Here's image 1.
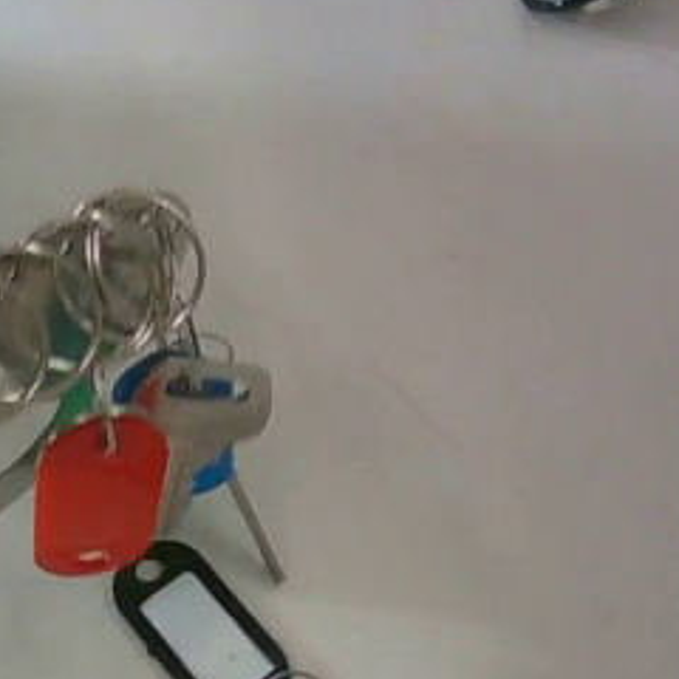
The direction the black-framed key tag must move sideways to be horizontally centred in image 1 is right.
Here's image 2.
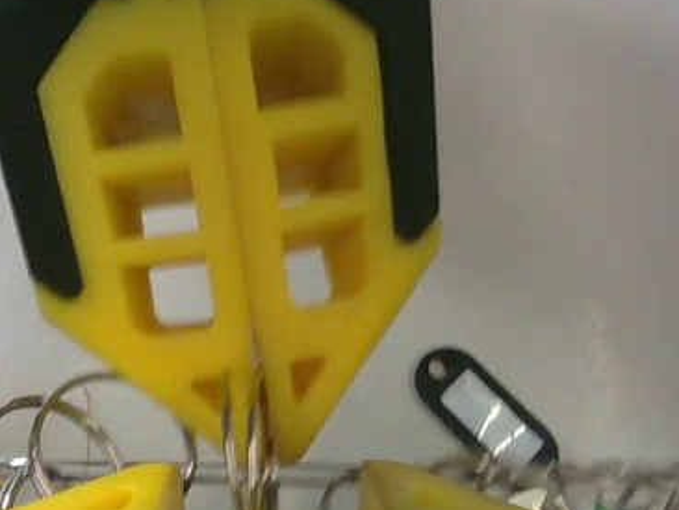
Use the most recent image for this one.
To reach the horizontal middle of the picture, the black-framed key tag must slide left.
